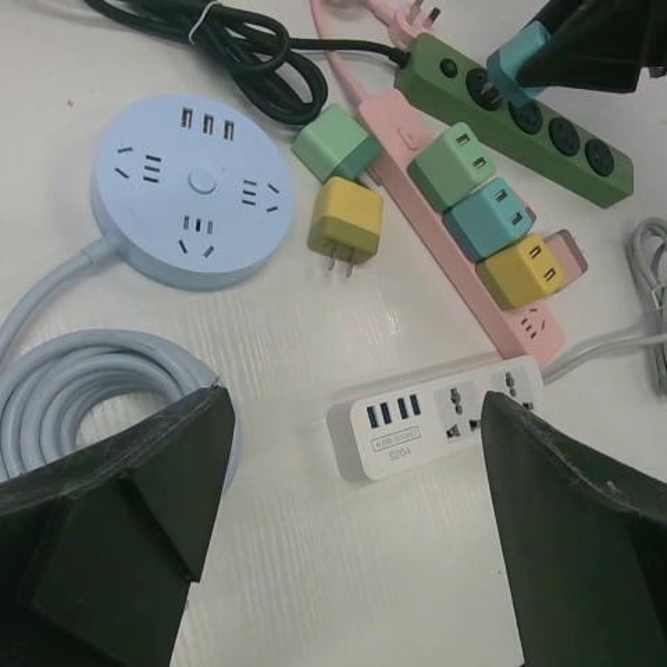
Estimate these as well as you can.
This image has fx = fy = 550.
In the pointing direction, the distance still to close between the jaws and the teal plug at pixel (492, 218) is 20 cm.
In the pointing direction, the distance still to close between the jaws and the yellow plug at pixel (523, 274) is 18 cm.
In the pointing direction, the distance still to close between the jaws and the white power strip at pixel (386, 434) is 8 cm.
In the pointing direction, the distance still to close between the jaws and the round blue socket at pixel (192, 186) is 17 cm.
Relative to the jaws, the side-to-side position of the yellow plug at pixel (523, 274) is 10 cm to the right.
To be in line with the teal plug at pixel (492, 218), the fingertips should slide 8 cm to the right.
Measured sideways from the fingers, the position of the round blue socket at pixel (192, 186) is 10 cm to the left.
